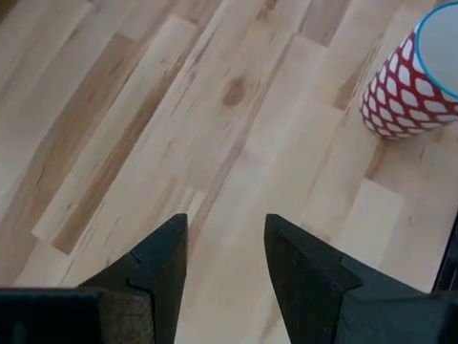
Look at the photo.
Horizontally speaking, would a leftward step take the gripper toward the red-and-white patterned mug at [439, 80]?
=> no
Along the gripper's pointing axis, does a displacement of 300 mm bring the fingertips beyond the plane level with the red-and-white patterned mug at [439, 80]?
=> yes
